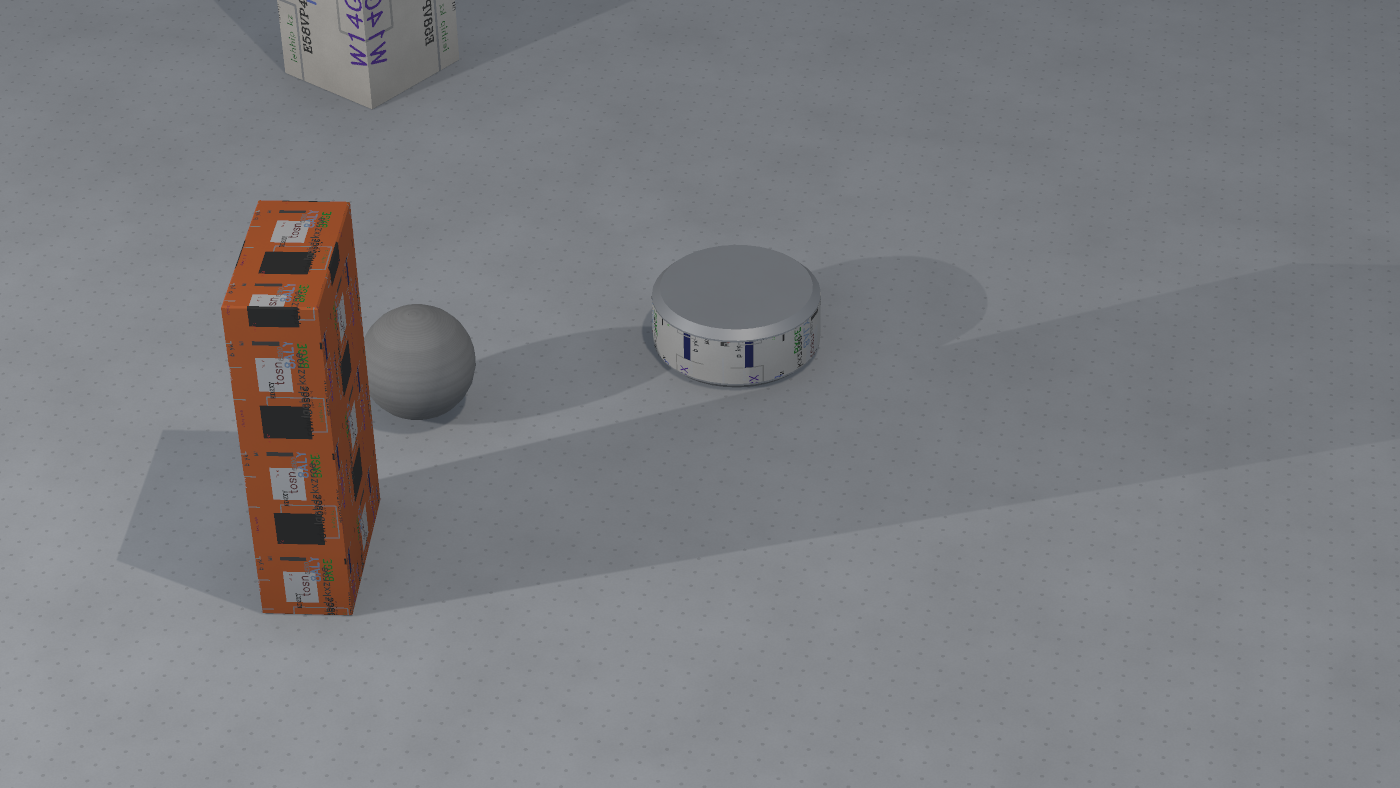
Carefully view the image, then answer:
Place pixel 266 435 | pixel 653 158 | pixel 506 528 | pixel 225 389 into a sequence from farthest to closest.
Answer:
pixel 653 158
pixel 225 389
pixel 506 528
pixel 266 435

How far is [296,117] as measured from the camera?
1.626 meters

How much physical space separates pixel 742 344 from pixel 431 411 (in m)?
0.156

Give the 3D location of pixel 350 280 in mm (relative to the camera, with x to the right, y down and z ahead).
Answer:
(-154, -50, 1239)

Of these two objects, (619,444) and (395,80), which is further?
(395,80)

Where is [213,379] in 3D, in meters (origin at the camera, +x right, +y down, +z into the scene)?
(-0.245, -0.007, 1.413)

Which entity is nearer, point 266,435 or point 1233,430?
point 266,435

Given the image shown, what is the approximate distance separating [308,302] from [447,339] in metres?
0.189

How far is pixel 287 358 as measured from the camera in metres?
1.180

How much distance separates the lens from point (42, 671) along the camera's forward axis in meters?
1.234

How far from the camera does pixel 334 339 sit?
1203 millimetres

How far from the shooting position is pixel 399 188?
5.118ft

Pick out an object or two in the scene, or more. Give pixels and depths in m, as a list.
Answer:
- can (736,315): 1.391 m

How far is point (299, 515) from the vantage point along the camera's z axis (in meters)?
1.229

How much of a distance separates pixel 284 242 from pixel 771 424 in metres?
0.284

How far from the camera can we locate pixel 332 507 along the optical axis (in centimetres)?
122.6

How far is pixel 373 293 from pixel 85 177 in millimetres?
211

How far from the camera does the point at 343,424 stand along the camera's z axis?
1229mm
